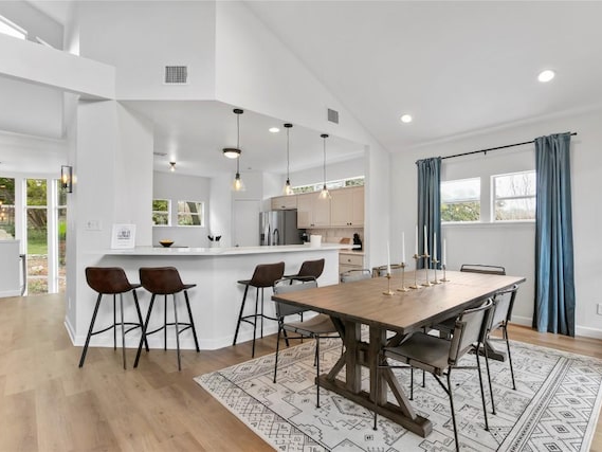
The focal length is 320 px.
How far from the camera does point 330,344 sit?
346 centimetres

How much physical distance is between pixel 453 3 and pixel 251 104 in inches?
88.1

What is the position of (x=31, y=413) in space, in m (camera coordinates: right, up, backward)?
(-1.86, -1.29, -2.26)

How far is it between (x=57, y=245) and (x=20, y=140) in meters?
3.42

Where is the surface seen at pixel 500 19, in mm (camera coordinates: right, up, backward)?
(1914, 1973, -2986)

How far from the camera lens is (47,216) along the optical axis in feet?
26.0

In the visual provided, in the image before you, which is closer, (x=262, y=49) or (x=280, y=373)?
(x=280, y=373)

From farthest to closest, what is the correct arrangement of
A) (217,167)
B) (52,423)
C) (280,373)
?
(217,167) > (280,373) > (52,423)

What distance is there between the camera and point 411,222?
17.4 ft

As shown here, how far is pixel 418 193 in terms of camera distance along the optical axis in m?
5.14

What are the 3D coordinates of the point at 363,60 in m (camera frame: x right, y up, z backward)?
(0.77, 2.03, -3.89)

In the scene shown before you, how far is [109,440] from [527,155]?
517 centimetres

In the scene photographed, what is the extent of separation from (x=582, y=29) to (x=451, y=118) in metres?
1.62

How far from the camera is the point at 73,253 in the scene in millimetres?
3753

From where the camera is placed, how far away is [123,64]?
3.40 m

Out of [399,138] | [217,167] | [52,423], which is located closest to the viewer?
[52,423]

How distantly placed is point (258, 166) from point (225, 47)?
376 centimetres

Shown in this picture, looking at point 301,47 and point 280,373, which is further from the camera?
point 301,47

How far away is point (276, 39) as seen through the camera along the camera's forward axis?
3918 mm

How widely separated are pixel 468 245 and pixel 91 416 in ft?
15.5

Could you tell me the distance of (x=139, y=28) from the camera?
11.1 ft

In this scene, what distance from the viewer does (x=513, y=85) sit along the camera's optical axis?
3609 millimetres

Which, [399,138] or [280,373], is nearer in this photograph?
[280,373]
